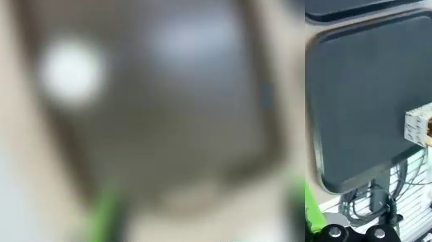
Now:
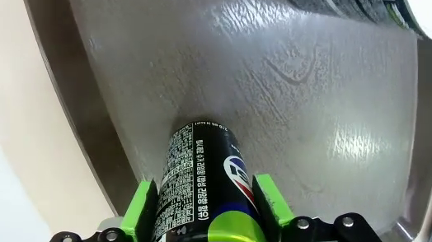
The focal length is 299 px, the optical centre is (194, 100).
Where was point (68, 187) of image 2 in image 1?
[15, 104]
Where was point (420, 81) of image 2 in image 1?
[243, 25]
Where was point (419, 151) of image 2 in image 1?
[258, 79]
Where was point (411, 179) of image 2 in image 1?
[262, 106]
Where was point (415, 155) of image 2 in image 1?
[258, 84]
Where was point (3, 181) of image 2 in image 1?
out of view
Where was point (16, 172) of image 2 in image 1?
out of view
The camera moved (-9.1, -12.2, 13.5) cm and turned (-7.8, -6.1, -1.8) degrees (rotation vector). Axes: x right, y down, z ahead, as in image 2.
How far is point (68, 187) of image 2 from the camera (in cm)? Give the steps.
In image 1: (15, 104)
Lens distortion: too large to triangulate
Estimated depth ≈ 22.9 cm
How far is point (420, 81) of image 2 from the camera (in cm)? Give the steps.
In image 1: (243, 25)
Lens distortion: too large to triangulate
Estimated depth ≈ 20.3 cm
